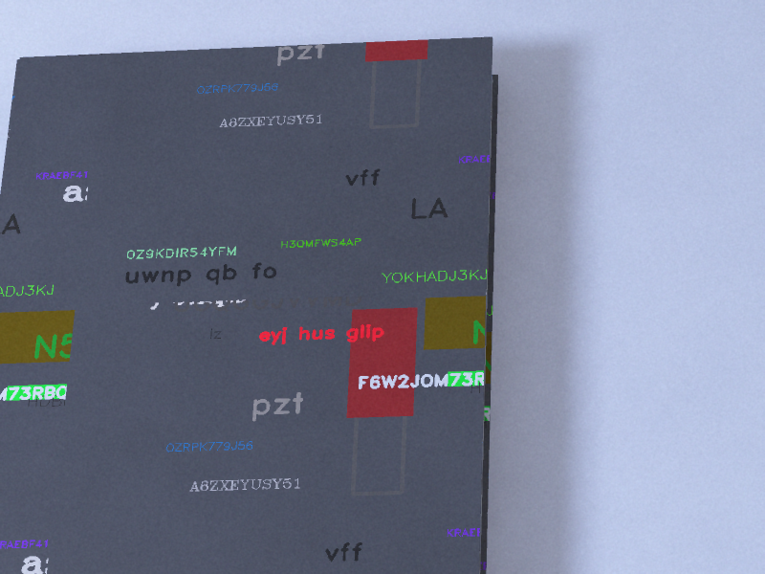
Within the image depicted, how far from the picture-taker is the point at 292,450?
90.7cm

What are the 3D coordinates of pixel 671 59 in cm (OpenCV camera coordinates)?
(8.3, -6.5, 98.9)

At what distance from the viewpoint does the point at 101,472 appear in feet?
2.98

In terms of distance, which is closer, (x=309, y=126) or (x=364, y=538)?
(x=364, y=538)

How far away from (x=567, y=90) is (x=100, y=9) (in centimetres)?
14.5

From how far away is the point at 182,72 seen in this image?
0.98 metres

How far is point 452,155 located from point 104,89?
10.5 cm

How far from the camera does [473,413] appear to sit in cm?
90.6

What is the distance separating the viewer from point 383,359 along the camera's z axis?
92.0 cm

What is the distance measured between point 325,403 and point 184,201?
0.08 metres

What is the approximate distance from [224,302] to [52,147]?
7.7cm

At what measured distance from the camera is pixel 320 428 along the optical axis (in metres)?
0.91

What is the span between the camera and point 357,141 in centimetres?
96.2

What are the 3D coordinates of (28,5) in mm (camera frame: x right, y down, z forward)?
(-106, -84, 1029)

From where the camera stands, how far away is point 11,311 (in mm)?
943

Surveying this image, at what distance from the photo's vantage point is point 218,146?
96.7 centimetres

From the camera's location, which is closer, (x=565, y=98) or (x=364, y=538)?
(x=364, y=538)

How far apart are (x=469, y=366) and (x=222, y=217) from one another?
0.286 ft

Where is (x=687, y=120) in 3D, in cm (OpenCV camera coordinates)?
(8.7, -4.7, 97.6)

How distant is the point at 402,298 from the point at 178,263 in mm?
64

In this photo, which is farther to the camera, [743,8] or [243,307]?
[743,8]
